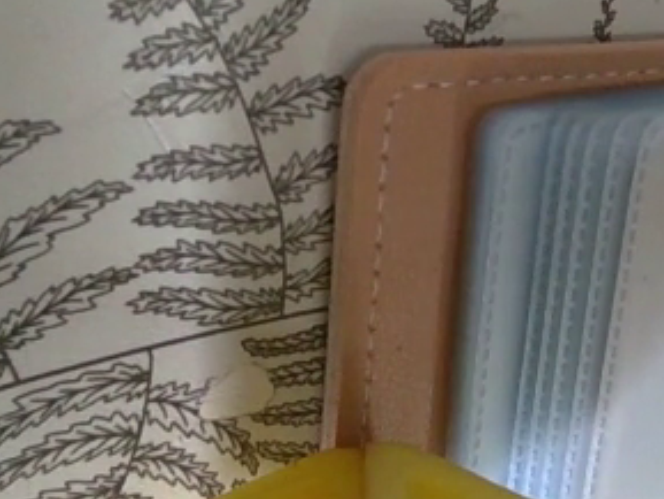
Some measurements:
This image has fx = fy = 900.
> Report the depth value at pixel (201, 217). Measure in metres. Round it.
0.08m
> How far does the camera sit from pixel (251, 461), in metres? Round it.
0.09m
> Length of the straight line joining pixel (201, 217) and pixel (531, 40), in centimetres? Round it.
4cm
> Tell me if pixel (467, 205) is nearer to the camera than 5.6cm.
no
